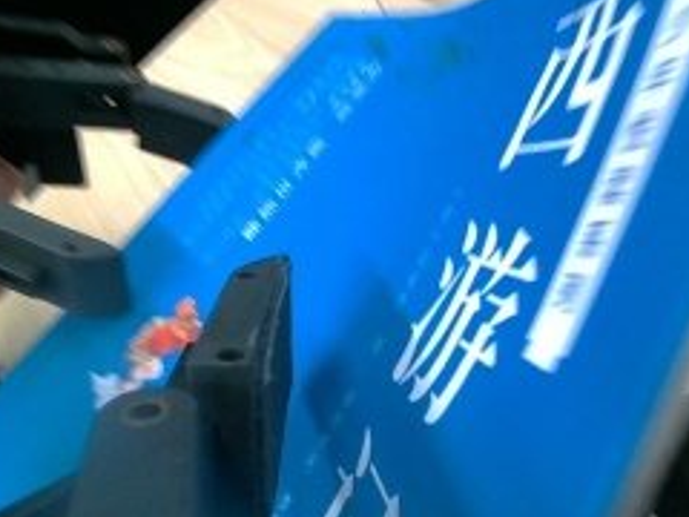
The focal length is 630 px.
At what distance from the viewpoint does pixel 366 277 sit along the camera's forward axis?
12.8 centimetres

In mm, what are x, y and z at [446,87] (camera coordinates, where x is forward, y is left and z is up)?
(141, -23, 38)

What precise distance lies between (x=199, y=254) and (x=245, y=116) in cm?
4.9

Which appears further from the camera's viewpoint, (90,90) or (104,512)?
(90,90)

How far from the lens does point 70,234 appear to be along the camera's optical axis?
155 millimetres

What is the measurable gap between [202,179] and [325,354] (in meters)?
0.081

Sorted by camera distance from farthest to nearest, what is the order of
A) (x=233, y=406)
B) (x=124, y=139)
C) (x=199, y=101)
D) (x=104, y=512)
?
(x=124, y=139), (x=199, y=101), (x=233, y=406), (x=104, y=512)

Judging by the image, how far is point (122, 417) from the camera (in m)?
0.068

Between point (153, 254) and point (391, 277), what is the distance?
0.080 m

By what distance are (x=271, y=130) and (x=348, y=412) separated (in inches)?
3.79

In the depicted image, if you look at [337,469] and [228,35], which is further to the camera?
[228,35]

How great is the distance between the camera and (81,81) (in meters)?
0.204

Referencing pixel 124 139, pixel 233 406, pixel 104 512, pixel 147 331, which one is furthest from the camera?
pixel 124 139

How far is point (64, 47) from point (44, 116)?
0.100 feet

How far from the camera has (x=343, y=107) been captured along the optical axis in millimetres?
168

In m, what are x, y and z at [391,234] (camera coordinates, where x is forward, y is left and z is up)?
(0.130, -0.010, 0.005)

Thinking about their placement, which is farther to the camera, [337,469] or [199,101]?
[199,101]

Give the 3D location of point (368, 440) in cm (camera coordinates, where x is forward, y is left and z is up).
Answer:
(10.3, -0.4, -3.0)

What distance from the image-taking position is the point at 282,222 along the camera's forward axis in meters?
0.155

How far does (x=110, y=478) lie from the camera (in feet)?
0.189

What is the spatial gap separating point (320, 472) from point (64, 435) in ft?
0.260

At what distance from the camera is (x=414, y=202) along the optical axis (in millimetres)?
129

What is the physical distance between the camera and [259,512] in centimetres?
7.7
